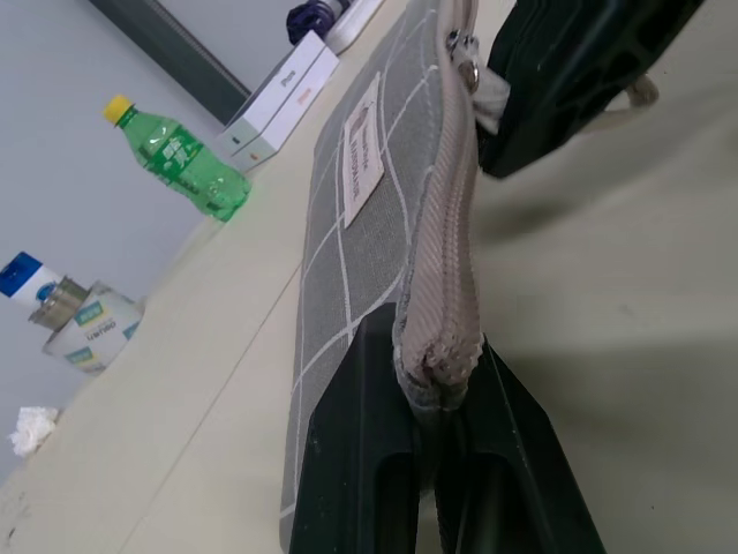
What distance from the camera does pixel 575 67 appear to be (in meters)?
0.091

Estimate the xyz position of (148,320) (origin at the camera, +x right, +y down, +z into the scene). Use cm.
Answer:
(-23.2, 4.4, 48.2)

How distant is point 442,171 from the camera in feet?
0.265

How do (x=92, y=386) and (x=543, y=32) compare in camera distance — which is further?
(x=92, y=386)

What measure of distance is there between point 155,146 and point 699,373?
0.473m

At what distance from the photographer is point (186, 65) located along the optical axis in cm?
82.9

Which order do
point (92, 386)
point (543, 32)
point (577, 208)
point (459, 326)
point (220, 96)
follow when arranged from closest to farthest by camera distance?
point (459, 326) < point (543, 32) < point (577, 208) < point (92, 386) < point (220, 96)

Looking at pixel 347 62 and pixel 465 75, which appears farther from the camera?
pixel 347 62

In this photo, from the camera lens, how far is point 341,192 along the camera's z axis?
153 millimetres

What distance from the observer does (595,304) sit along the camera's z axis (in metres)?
0.113

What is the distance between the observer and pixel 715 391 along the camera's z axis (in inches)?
3.28

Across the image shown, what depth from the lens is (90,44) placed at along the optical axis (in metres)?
0.778

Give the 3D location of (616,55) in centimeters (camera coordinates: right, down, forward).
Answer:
(4.9, -4.4, 8.9)

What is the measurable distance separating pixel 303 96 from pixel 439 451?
536 mm

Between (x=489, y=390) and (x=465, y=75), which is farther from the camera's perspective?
(x=465, y=75)

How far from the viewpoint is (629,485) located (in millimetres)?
83

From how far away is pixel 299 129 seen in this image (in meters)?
0.513

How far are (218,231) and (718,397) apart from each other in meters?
0.479

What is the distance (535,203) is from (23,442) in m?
0.562

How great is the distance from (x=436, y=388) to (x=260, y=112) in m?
0.506

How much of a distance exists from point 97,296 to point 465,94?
0.496 meters

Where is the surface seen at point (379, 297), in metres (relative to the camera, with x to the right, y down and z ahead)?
(0.003, 0.005, 0.110)

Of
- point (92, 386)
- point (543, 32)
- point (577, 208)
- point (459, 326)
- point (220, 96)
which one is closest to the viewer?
point (459, 326)
